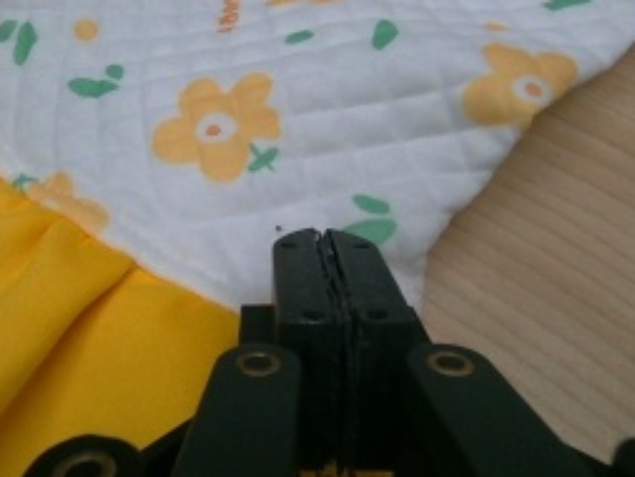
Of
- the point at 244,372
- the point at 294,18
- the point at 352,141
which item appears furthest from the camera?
the point at 294,18

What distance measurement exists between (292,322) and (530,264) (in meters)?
0.076

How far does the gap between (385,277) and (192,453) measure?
42 mm

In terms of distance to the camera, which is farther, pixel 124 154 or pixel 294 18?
pixel 294 18

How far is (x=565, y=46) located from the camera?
0.136m

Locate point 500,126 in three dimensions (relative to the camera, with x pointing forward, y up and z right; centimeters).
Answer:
(12.1, 2.4, 3.9)

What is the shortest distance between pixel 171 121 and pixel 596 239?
101 millimetres

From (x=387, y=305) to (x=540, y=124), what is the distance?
0.310 feet

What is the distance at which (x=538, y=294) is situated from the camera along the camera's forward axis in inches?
4.92

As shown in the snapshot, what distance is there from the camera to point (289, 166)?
111 mm

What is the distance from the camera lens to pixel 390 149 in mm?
115

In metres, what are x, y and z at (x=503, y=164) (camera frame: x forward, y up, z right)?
(0.142, 0.019, 0.046)

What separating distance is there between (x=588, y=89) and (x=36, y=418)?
15.5cm

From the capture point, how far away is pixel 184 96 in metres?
0.123

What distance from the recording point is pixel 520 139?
5.75 inches

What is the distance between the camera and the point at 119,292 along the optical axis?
0.311ft

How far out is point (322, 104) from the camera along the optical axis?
0.386 feet

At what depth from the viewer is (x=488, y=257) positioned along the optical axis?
12.9cm

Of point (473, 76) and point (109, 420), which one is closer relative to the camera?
point (109, 420)

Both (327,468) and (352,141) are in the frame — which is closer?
(327,468)

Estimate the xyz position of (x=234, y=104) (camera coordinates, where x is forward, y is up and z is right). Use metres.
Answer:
(0.120, 0.030, -0.019)

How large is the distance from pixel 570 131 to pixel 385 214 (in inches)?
2.81

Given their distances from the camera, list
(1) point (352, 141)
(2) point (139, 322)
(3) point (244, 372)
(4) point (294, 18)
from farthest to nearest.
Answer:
(4) point (294, 18) > (1) point (352, 141) > (2) point (139, 322) > (3) point (244, 372)
